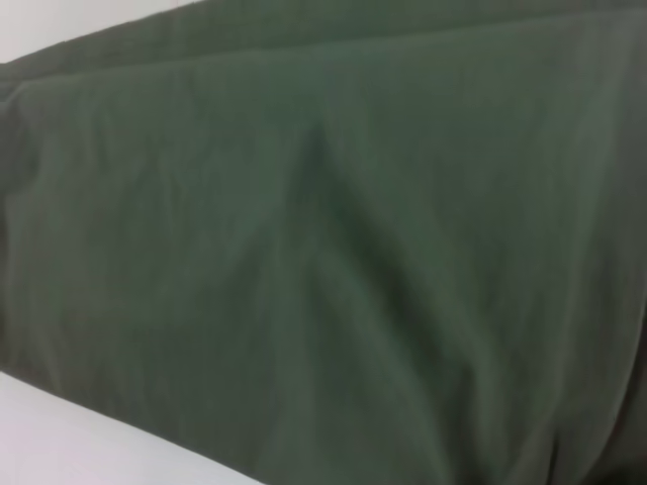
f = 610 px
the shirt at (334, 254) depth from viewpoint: 269mm
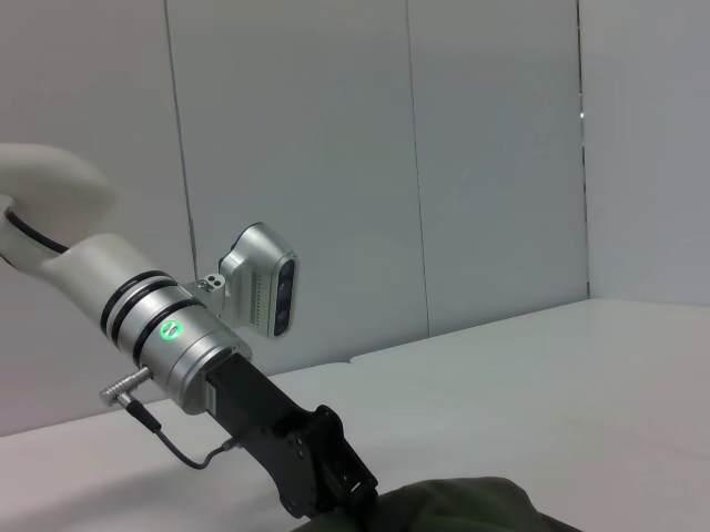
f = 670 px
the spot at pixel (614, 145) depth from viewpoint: 1254mm
